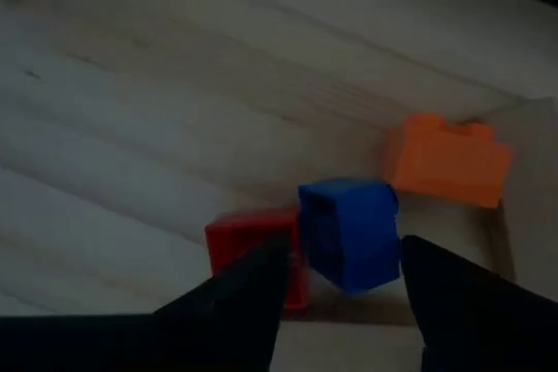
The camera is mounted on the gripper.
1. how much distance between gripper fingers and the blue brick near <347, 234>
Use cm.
0.9cm
